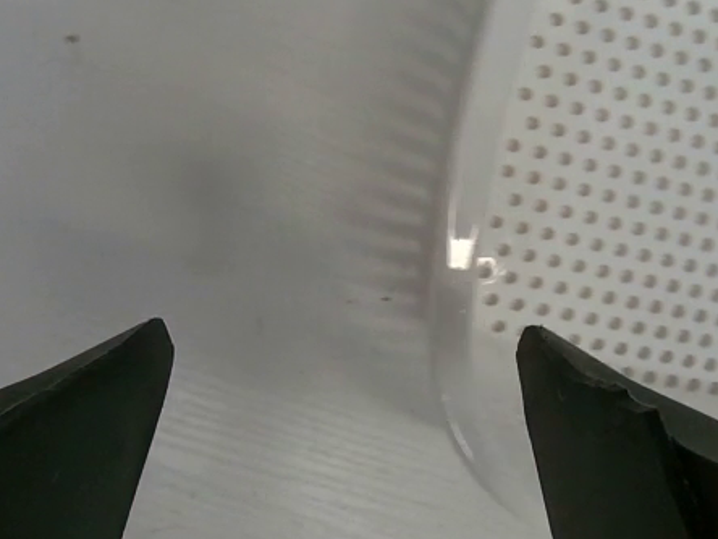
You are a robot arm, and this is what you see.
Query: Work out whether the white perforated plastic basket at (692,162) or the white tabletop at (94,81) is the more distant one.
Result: The white perforated plastic basket
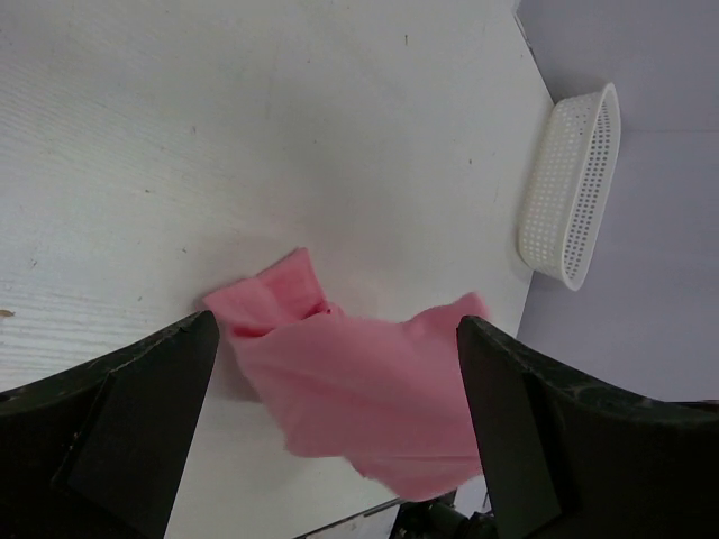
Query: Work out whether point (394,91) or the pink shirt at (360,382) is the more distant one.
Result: Point (394,91)
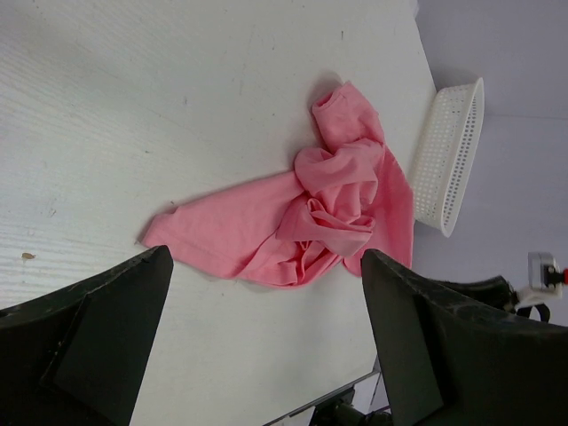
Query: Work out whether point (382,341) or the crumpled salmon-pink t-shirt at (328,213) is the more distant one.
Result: The crumpled salmon-pink t-shirt at (328,213)
